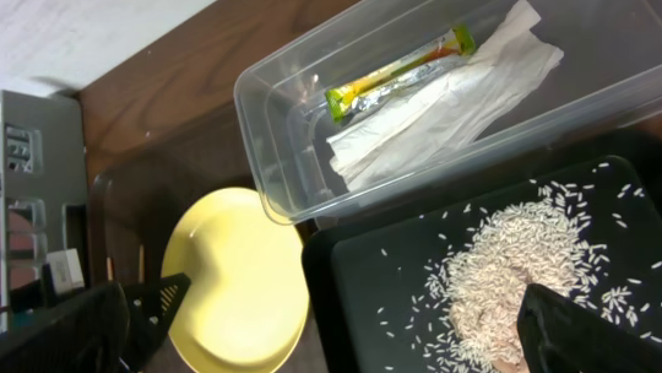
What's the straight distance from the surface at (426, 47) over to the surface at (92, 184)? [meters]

Around 0.456 meters

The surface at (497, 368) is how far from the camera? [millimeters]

Around 307 millimeters

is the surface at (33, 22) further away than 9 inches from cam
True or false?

True

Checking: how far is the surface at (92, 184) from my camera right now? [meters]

Around 0.521 meters

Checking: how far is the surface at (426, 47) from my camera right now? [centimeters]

Around 33.4 centimeters

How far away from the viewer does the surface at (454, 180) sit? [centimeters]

Around 33.6 centimeters

